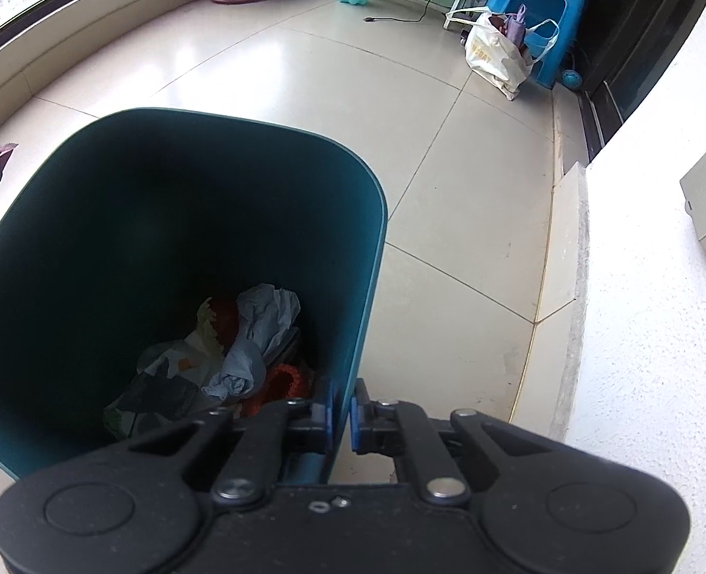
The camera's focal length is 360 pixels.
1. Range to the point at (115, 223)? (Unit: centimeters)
The z-distance from the camera to the point at (115, 223) is 19 centimetres.
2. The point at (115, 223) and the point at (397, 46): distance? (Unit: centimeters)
A straight line from the point at (115, 223) to the point at (397, 46) would be 93 centimetres long.
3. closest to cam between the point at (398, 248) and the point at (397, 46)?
Comparing the point at (398, 248) and the point at (397, 46), the smaller distance from the camera belongs to the point at (398, 248).
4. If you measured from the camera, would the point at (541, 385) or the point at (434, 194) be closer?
Comparing how far the point at (541, 385) and the point at (434, 194) are from the camera, the nearer is the point at (541, 385).
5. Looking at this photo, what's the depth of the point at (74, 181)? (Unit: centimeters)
The distance between the lens and the point at (74, 181) is 15 centimetres.
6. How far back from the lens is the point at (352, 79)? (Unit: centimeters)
The camera is separated from the point at (352, 79) by 67 centimetres.
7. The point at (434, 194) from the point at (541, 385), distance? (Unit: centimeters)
The estimated distance from the point at (541, 385) to the point at (434, 194) is 34 centimetres.
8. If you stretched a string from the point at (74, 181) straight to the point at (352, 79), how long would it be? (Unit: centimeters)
Taking depth into account, the point at (74, 181) and the point at (352, 79) are 67 centimetres apart.
